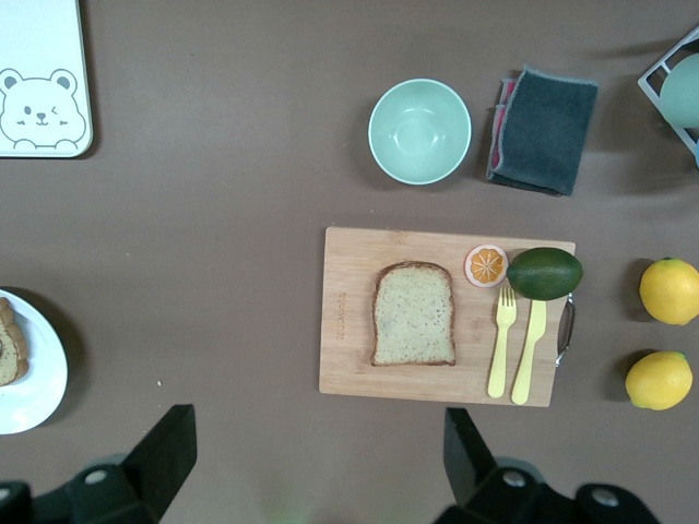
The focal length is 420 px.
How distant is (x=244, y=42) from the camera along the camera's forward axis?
0.532 meters

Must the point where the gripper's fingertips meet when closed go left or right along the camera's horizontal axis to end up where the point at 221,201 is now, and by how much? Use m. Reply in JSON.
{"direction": "left", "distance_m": 0.167}

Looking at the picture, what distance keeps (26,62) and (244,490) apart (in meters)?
0.675

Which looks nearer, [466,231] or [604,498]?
[604,498]

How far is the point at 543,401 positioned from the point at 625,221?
27.1cm

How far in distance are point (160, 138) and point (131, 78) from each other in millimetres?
82

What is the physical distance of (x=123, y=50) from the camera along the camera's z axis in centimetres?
53.9

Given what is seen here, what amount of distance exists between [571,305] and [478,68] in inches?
13.30

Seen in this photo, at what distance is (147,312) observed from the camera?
23.90 inches

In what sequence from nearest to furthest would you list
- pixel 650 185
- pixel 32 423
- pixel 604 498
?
pixel 604 498
pixel 650 185
pixel 32 423

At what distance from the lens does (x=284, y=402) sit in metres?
0.626

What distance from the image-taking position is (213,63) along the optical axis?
1.765 feet

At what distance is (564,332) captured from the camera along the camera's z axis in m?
0.581

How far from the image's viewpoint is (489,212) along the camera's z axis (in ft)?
1.842

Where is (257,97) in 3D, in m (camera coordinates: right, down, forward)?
(-0.123, -0.215, 0.544)

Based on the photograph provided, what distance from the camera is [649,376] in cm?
54.9

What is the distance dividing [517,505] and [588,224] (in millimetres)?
551

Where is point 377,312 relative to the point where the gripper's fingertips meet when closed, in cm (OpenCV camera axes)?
(4.4, 0.5, 39.8)

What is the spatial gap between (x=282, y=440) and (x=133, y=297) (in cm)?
30.4

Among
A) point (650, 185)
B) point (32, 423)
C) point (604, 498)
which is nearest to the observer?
point (604, 498)

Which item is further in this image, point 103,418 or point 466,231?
point 103,418

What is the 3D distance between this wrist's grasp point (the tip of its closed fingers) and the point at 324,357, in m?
0.439

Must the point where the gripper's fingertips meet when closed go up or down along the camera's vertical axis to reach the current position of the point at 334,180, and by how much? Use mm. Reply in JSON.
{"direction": "up", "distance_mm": 170}

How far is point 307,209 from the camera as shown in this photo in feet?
1.870

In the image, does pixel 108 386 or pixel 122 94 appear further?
pixel 108 386

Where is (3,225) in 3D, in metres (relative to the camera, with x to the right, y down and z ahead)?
(-0.491, -0.054, 0.590)

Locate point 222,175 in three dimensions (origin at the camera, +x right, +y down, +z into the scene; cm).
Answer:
(-17.4, -11.9, 56.5)
